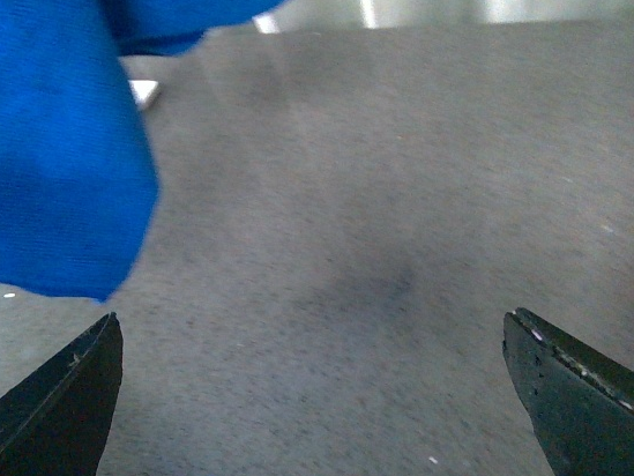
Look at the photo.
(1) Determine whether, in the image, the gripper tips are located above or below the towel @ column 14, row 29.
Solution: below
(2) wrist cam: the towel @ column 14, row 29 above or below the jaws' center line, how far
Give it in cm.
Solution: 4 up
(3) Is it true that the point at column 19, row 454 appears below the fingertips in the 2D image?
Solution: yes
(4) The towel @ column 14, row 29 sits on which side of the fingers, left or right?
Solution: left
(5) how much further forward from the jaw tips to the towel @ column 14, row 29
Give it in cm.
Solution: 13
